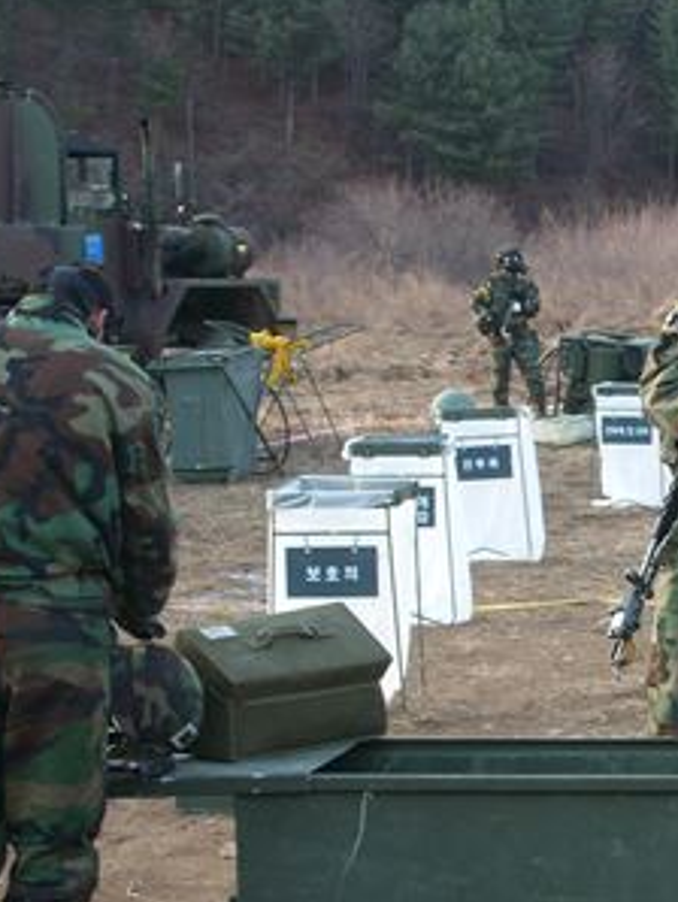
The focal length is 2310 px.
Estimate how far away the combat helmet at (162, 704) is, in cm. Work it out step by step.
Edges: (157, 641), (157, 753)
True size ~ 26.5 cm
Size in pixels = 753 - 641 = 112 px
Depth = focal length * true size / size in pixels = 2310 * 26.5 / 112 = 546.6 cm
